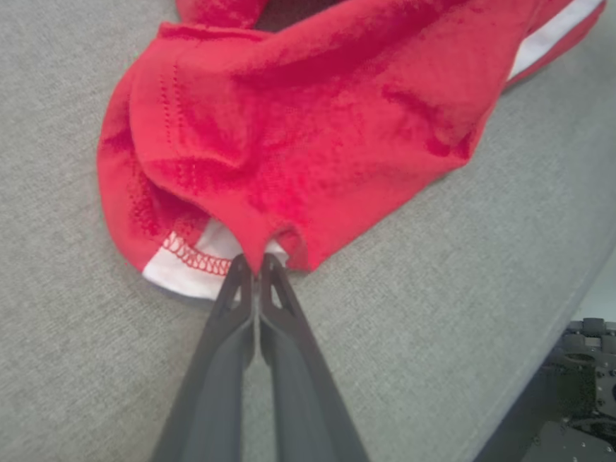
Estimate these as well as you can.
The estimated depth of the point at <227, 70> from the camera is 0.12 m.
The distance from the point at <227, 70> to the point at <7, 383> is 0.13 m.
Compared with the point at <270, 90>, the point at <424, 205> is farther from the lens by 0.04 m.
The camera depth at the point at <166, 4> is 0.18 m.
Along the camera's viewing axis, the point at <147, 205> is 0.12 m out.
The segment joining the point at <147, 205> and the point at <166, 4> has a length of 0.13 m.
The picture puts the point at <7, 383> at a depth of 0.09 m.
From the lens, the point at <131, 221> is about 0.12 m away.
